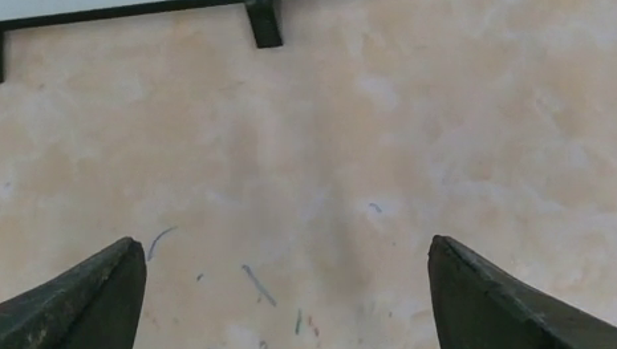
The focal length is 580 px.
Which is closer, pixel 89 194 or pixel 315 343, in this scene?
pixel 315 343

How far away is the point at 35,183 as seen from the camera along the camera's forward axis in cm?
29.5

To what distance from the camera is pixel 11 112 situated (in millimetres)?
304

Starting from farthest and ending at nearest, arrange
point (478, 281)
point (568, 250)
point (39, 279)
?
point (39, 279) → point (568, 250) → point (478, 281)

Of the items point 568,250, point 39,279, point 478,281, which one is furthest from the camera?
point 39,279

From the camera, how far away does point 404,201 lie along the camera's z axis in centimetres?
27.2

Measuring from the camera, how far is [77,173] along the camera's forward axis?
29.4 cm

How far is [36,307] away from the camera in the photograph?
9.4 cm

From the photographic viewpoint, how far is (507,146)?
27.1 centimetres

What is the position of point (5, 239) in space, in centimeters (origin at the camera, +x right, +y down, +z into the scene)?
(-15.5, 3.3, 29.2)

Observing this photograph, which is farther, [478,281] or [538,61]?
[538,61]

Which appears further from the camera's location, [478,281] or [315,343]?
[315,343]

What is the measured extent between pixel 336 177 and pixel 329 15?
84 millimetres

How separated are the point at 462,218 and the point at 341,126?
7.2 centimetres

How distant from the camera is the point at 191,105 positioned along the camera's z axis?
0.292 meters

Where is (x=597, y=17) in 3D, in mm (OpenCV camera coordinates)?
(140, -76, 276)

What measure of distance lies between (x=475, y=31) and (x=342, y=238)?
0.396ft

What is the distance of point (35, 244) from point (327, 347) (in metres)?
0.156

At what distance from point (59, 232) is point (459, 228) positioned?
0.198 meters

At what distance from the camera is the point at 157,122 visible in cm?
29.3

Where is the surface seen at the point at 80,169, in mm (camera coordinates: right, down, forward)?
(-118, -3, 294)

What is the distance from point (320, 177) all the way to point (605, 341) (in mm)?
201

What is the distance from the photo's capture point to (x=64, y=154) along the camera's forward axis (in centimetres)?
29.6
